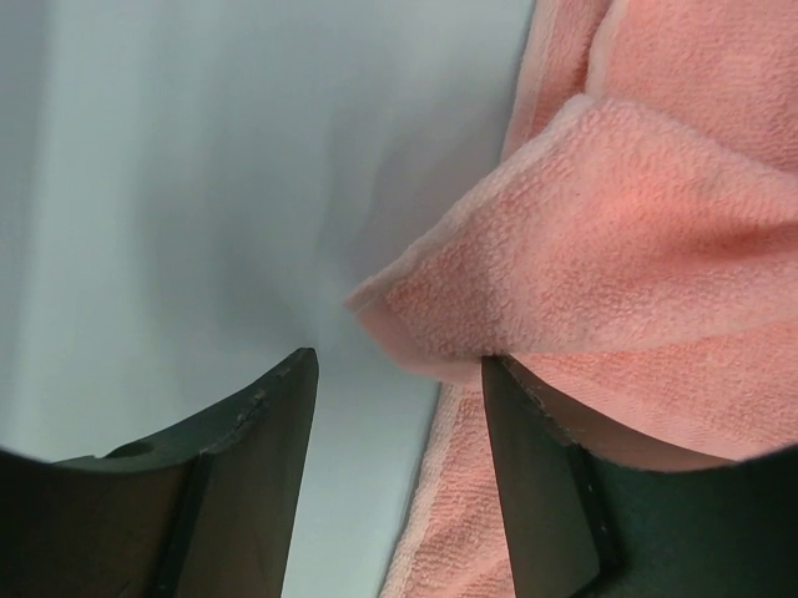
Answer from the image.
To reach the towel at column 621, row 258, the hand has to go right.
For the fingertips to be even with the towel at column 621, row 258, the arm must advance 20 mm.
